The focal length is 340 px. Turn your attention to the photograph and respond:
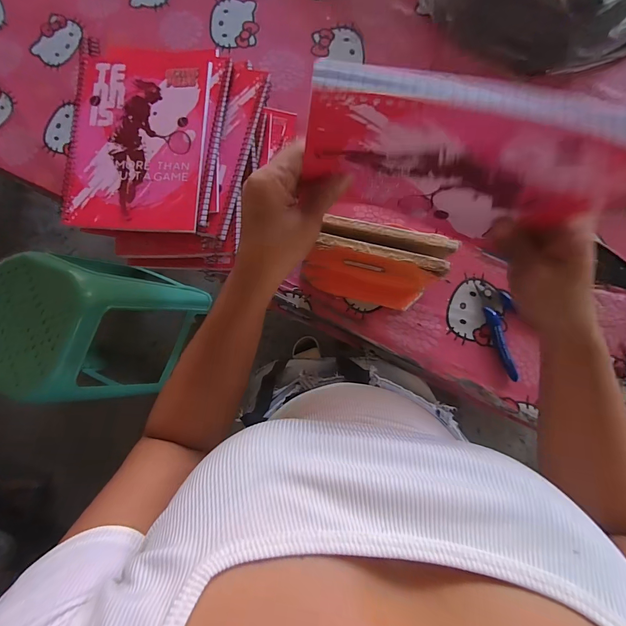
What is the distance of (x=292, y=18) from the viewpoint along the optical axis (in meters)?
0.479

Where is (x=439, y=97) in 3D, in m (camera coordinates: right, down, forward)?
(0.061, -0.106, 0.165)

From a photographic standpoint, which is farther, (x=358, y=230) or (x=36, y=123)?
(x=36, y=123)

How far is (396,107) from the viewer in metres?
0.170

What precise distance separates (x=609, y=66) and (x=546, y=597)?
2.051ft

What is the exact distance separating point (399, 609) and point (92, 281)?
3.037 feet

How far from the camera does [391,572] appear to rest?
15.5 cm

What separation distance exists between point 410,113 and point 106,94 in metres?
0.369

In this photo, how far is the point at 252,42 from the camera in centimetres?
48.1

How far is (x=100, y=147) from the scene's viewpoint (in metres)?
0.359

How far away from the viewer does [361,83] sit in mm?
164

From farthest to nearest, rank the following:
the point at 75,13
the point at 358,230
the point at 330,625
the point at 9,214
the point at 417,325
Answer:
the point at 9,214 → the point at 75,13 → the point at 417,325 → the point at 358,230 → the point at 330,625

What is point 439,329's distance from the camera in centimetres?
44.1

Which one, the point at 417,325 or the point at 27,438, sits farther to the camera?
the point at 27,438

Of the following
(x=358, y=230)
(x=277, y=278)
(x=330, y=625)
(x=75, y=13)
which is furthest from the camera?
(x=75, y=13)

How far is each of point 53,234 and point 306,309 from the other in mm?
1469

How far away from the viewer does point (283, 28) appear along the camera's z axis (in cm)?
47.9

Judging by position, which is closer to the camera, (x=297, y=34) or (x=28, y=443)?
(x=297, y=34)

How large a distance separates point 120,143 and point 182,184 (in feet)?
0.284

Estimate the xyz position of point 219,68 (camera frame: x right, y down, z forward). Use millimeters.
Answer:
(-108, -280, 371)

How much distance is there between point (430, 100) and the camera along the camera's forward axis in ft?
0.545

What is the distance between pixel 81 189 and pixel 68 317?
53.1 centimetres

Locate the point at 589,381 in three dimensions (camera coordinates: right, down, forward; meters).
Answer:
(0.216, 0.052, 0.279)
